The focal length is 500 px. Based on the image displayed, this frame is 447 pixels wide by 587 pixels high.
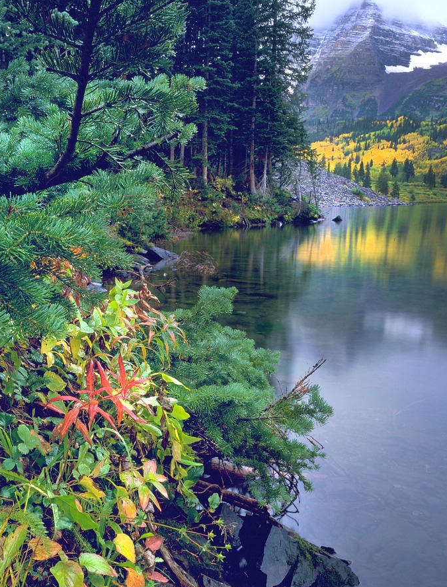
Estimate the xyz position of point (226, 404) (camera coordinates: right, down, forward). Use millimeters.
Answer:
(19, 762, 3394)

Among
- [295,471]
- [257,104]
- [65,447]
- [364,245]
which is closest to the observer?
[65,447]

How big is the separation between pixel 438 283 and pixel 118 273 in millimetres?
10073

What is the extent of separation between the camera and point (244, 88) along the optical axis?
38.6m

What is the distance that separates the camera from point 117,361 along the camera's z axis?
272 centimetres

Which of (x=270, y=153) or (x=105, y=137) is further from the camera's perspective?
(x=270, y=153)

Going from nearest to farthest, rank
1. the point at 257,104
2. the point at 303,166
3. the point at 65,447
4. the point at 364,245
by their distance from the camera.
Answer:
1. the point at 65,447
2. the point at 364,245
3. the point at 257,104
4. the point at 303,166

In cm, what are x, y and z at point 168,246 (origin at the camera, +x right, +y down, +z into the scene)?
(-231, -193, 2103)

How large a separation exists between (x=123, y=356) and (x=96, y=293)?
1.68 ft

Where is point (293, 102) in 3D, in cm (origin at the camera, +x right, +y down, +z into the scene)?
(548, -1517, 4200)

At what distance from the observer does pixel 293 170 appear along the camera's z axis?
1651 inches

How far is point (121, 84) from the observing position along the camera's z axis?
2.46 m

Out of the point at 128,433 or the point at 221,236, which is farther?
the point at 221,236

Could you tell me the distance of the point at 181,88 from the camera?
2541 millimetres

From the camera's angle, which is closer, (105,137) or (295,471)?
(105,137)

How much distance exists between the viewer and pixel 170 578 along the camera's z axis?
8.16 feet

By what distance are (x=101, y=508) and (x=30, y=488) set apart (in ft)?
1.23

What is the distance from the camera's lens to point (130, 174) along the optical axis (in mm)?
2506

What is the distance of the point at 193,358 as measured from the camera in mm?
3980

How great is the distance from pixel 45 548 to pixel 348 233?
32743mm

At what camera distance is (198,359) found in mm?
3951

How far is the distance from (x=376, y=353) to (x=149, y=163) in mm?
7601

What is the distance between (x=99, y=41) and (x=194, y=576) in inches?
104
